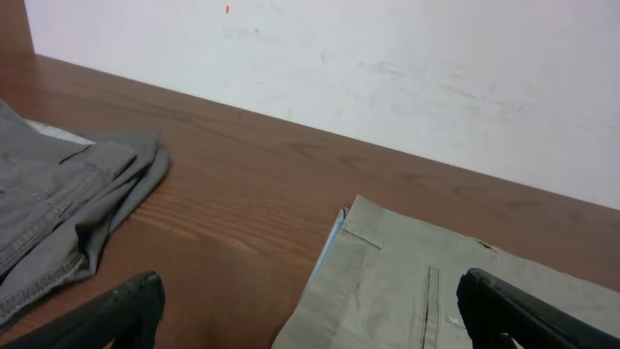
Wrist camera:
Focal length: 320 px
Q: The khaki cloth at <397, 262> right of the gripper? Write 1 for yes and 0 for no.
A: 1
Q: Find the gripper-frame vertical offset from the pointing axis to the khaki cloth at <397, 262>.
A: down by 0.178 m
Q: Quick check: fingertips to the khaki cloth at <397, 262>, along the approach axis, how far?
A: 0.211 m
